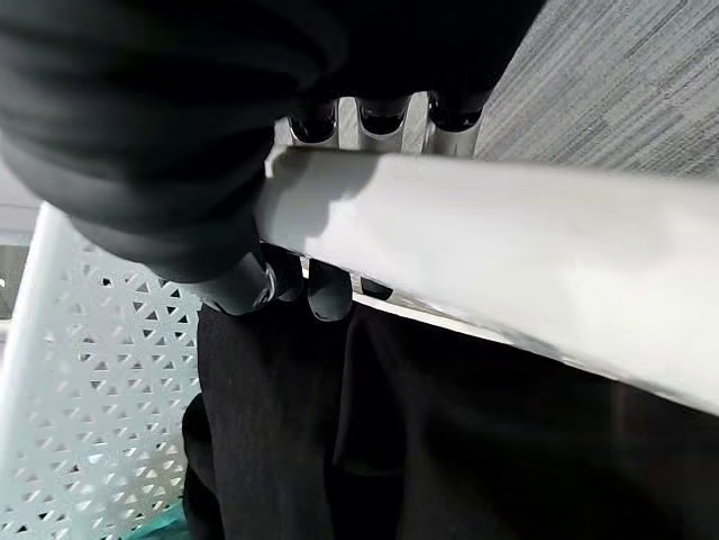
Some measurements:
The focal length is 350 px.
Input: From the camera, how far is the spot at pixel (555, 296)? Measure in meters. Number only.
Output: 0.061
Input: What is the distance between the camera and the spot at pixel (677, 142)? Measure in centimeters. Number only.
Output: 57.4
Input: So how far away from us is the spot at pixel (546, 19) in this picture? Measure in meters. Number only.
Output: 0.764
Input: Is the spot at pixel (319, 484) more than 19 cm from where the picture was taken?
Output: No.
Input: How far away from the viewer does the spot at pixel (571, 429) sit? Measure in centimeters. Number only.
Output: 12.0
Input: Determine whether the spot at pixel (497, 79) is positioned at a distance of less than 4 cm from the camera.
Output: No.
